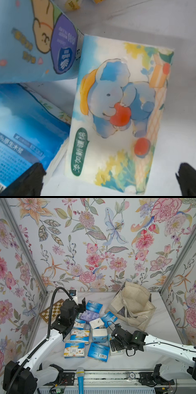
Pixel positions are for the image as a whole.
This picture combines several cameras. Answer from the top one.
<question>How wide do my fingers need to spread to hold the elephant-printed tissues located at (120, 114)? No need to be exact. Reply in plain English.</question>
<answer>I'd say 8 cm.</answer>
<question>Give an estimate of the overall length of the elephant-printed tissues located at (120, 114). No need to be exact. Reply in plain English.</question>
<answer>Approximately 13 cm.</answer>
